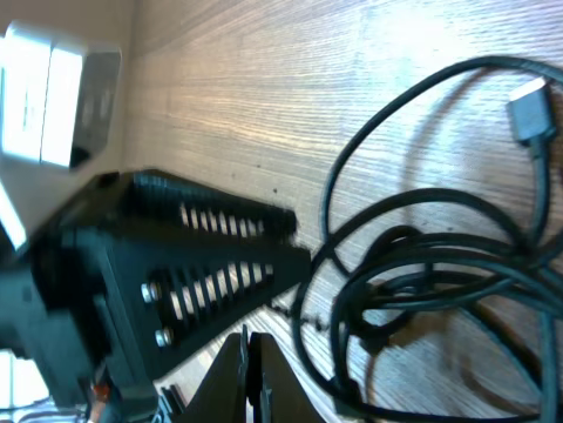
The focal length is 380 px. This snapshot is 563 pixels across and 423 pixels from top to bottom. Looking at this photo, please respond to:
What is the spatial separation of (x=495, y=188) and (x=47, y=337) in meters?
0.194

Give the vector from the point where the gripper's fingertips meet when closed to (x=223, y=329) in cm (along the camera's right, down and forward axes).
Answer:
(-1.5, 1.1, 5.0)

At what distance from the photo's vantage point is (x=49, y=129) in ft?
0.392

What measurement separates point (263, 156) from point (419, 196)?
0.162 m

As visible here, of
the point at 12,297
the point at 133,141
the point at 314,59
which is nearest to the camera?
the point at 12,297

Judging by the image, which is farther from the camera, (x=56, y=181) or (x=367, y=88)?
(x=367, y=88)

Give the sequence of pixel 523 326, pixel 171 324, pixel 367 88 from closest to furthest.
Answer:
pixel 171 324 → pixel 523 326 → pixel 367 88

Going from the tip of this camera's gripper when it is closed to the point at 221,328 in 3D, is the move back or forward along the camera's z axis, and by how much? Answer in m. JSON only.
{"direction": "forward", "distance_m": 0.050}

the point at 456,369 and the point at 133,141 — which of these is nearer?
the point at 456,369

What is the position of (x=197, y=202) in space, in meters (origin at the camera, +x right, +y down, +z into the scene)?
(-0.039, -0.004, 0.174)

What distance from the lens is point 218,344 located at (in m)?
0.406

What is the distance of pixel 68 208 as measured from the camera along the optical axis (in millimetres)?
142

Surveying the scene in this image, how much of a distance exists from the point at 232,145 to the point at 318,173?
136 mm

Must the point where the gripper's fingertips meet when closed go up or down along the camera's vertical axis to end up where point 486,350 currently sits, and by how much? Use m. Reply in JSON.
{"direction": "down", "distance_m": 0.031}

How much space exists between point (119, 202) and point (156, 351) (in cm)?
6.1

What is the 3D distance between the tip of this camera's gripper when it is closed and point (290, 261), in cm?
5.5

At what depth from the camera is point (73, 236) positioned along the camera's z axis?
0.405 feet

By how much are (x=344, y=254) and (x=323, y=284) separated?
31 mm

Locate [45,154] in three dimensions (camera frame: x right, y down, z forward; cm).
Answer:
(-8.0, -1.9, 12.2)

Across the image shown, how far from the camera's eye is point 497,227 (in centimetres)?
18.1

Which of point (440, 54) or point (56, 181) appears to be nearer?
point (56, 181)

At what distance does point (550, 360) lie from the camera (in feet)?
0.516

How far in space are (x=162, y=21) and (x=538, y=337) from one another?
1.997ft

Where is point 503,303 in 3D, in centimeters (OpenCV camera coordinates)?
(10.0, 4.2, 18.0)

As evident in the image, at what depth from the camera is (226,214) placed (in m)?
0.177

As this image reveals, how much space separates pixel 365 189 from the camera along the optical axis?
9.64 inches

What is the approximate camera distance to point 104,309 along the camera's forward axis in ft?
0.421
